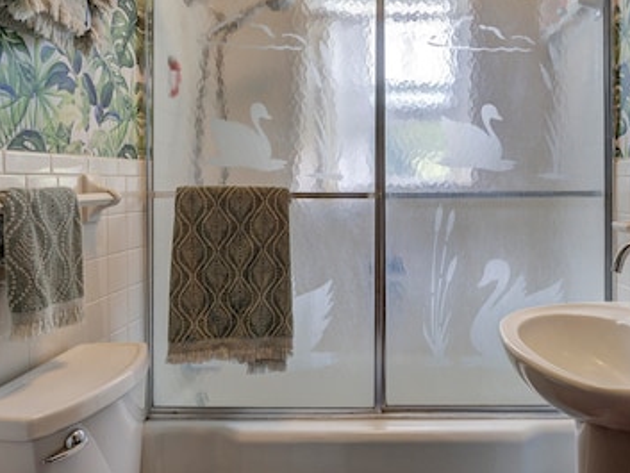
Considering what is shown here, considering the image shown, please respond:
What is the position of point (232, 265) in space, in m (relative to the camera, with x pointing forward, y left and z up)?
(1.65, 0.24, -0.08)

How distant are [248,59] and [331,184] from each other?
19.9 inches

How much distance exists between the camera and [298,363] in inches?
72.4

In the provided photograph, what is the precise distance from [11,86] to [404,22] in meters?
1.14

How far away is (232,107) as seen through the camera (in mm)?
1783

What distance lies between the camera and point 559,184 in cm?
167

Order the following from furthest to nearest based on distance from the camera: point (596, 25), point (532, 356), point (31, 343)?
point (596, 25) → point (31, 343) → point (532, 356)

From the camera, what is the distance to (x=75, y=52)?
1404 mm

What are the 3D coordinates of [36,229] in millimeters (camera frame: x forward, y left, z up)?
(1092, 530, 18)

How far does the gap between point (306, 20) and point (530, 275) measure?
1.16m

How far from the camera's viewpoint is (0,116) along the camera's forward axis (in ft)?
3.81

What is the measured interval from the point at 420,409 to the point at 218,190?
98 cm

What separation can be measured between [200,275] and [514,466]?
1134 mm

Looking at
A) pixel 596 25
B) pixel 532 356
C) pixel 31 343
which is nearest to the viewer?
pixel 532 356

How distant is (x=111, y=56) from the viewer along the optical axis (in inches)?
63.1

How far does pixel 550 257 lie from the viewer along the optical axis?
5.58ft

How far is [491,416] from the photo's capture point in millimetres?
1694

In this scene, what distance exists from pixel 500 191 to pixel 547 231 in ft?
0.69

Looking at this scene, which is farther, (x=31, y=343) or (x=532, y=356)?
(x=31, y=343)

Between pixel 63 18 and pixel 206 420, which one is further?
pixel 206 420

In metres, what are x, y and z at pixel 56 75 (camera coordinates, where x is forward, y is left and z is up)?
(1.33, 0.61, 0.39)

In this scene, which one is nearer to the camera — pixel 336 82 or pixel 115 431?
pixel 115 431

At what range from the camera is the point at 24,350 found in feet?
4.11
